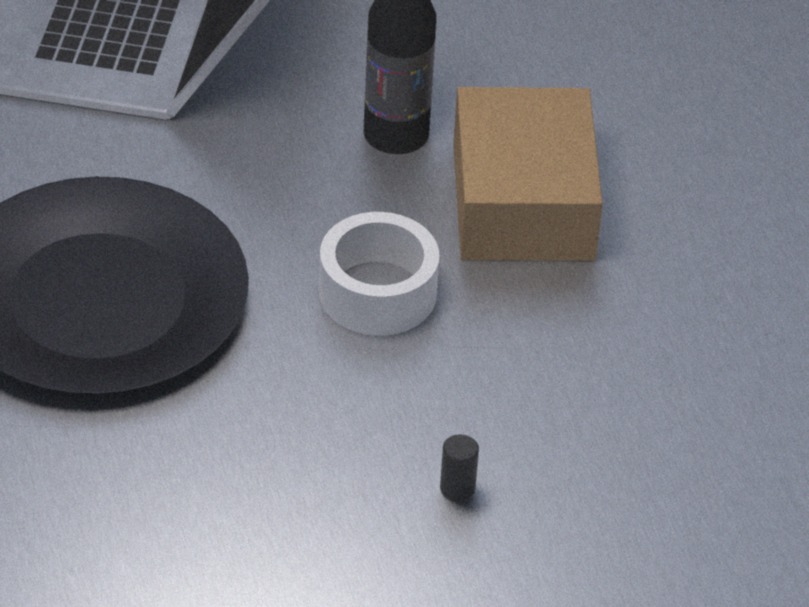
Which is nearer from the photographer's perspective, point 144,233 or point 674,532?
point 674,532

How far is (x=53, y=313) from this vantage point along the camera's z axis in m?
2.68

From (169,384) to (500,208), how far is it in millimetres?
324

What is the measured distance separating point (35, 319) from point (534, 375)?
1.395ft

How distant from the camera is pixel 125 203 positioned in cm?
276.3

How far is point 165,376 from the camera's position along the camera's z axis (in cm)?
261.2

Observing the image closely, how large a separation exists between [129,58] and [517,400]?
531 millimetres

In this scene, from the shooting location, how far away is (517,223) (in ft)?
8.92

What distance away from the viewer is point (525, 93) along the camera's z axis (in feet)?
9.18

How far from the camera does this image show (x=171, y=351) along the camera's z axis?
2.64 meters

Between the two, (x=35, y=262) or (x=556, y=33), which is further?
(x=556, y=33)

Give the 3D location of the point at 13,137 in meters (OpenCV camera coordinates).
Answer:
(-0.351, -0.149, 2.835)

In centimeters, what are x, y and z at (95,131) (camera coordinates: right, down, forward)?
(-27.9, -15.5, 284.5)

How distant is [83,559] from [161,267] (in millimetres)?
326

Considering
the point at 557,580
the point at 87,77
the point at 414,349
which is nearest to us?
the point at 557,580

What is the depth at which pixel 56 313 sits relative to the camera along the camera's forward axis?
8.793ft

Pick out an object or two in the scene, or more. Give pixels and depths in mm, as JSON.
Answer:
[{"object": "cylinder", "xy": [459, 467], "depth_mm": 2527}]

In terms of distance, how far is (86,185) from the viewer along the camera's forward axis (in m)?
2.77
